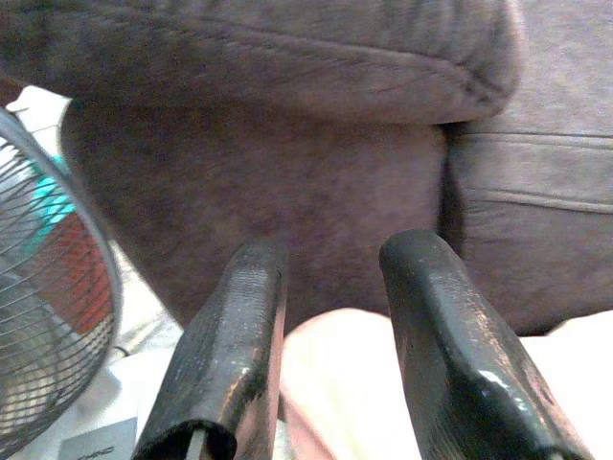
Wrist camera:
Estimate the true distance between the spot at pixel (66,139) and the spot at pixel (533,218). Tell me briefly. 263 millimetres
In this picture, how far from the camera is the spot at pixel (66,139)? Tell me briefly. 204 millimetres.
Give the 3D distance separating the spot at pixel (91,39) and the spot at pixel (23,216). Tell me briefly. roughly 147 millimetres
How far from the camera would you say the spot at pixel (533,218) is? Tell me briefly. 224 millimetres.
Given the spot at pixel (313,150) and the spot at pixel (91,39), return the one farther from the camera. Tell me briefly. The spot at pixel (313,150), it's more distant.
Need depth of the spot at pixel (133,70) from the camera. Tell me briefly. Somewhere near 153 millimetres.
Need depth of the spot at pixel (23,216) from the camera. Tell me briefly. 237 millimetres, roughly.
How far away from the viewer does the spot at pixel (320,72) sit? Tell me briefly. Maybe 151 millimetres.
